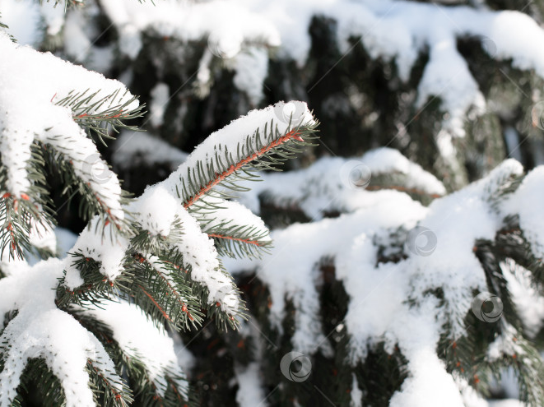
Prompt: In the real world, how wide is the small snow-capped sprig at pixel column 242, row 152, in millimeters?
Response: About 44 millimeters across.

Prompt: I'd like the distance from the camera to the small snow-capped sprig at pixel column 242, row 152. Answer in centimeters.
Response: Roughly 45.4 centimeters.

